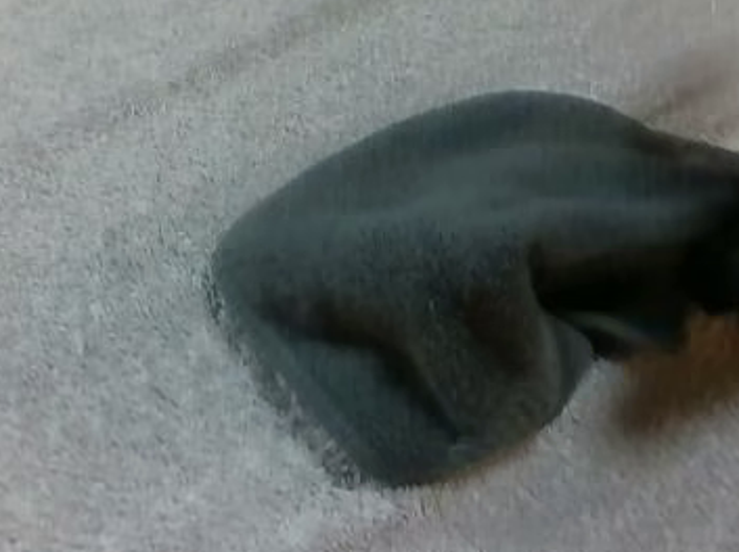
Q1. What's the 3D distance the point at (x=208, y=383) to the point at (x=32, y=502)?
A1. 58 mm

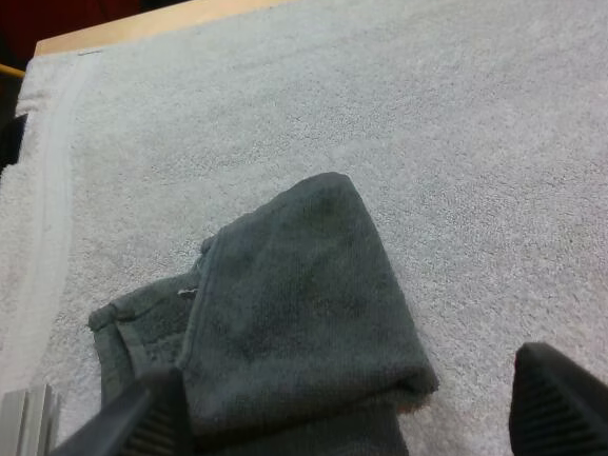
Q2. What's the 3D distance the point at (x=461, y=349) to the point at (x=509, y=242)?
A2. 64 mm

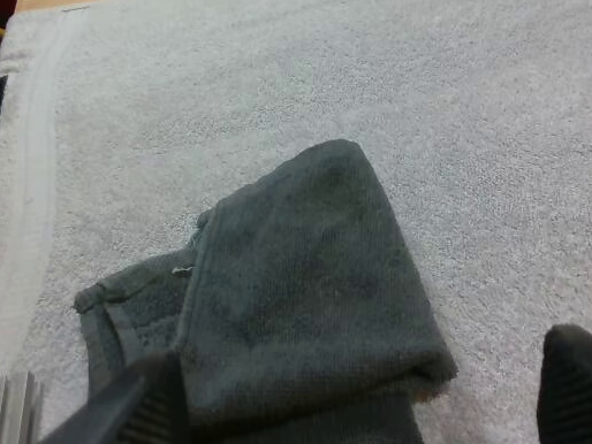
Q3. What's the 3D distance the point at (x=366, y=431) to the point at (x=347, y=321)?
A3. 40 mm

